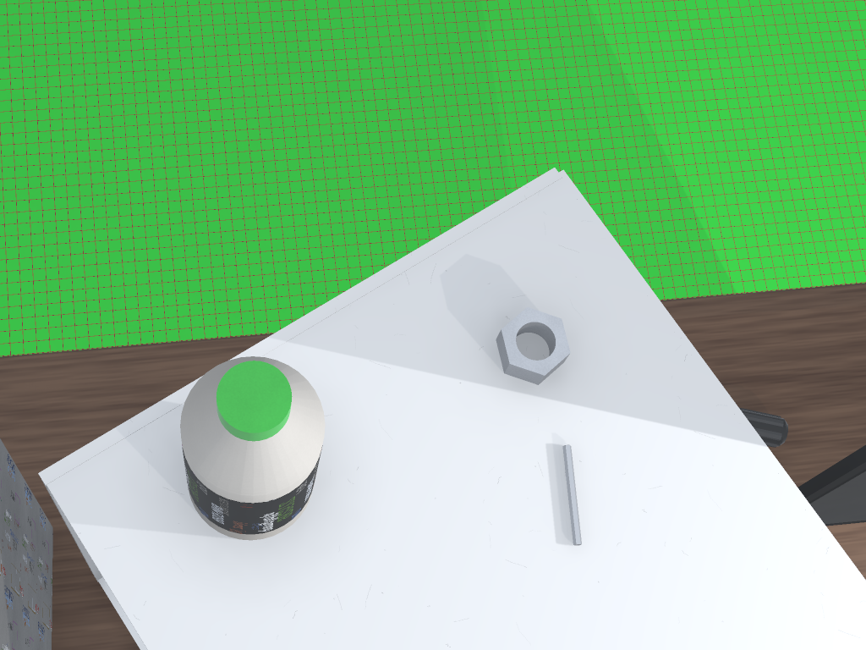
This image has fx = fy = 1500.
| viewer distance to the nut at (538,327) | 30.2 inches |
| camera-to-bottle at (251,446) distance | 24.1 inches |
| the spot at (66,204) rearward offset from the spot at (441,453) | 48.2 inches |
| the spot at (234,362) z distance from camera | 25.3 inches |
